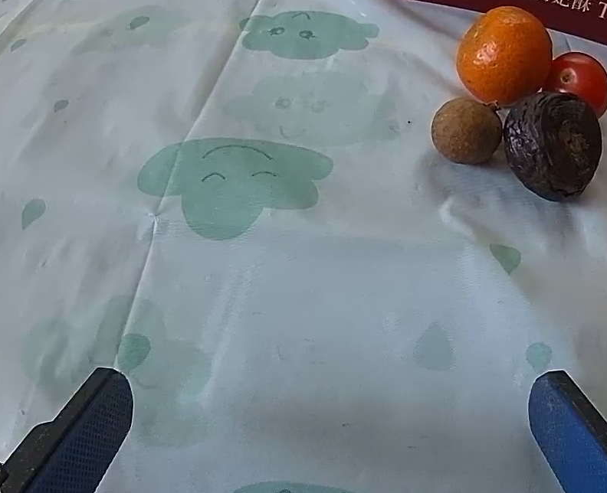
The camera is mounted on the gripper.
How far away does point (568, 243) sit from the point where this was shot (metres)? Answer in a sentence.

Seen from the camera, point (568, 243) lies at a depth of 0.142 m.

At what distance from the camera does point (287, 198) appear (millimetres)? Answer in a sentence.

Point (287, 198) is at a depth of 160 mm.

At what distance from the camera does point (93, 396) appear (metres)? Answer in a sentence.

The estimated depth of point (93, 396) from the camera is 0.093 m.

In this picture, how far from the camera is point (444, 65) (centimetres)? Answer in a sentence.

Point (444, 65) sits 19.4 cm from the camera.

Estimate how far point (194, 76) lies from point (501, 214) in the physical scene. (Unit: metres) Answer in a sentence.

Taking depth into account, point (501, 214) and point (194, 76) are 0.144 m apart.

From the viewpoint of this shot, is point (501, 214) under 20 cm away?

Yes.

